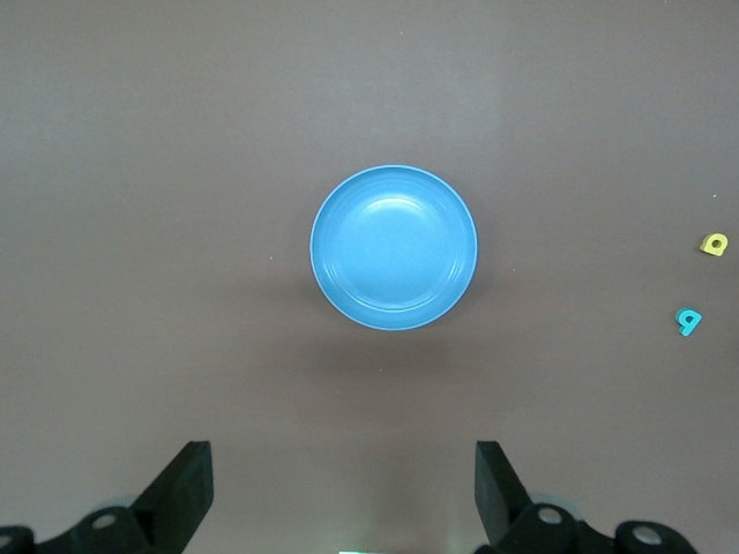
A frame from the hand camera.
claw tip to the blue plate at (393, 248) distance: 16 in
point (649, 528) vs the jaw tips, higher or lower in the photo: lower
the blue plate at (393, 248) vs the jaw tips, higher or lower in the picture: higher
